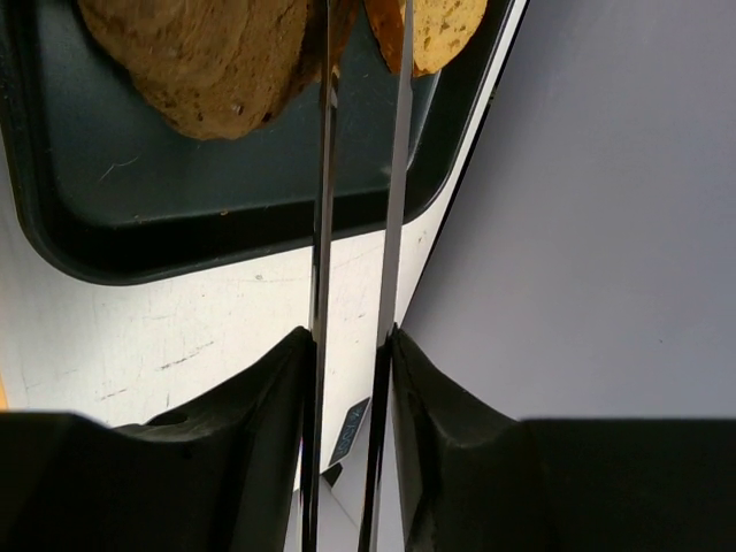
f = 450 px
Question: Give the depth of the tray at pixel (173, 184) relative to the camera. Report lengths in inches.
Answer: 7.7 in

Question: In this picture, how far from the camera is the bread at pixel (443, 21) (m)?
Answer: 0.221 m

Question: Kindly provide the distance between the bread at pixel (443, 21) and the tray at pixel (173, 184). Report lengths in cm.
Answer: 15.2 cm

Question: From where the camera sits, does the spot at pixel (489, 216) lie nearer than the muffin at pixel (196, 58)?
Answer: no

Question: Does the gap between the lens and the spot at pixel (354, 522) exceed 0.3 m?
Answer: yes

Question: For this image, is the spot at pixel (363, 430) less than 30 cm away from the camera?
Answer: no

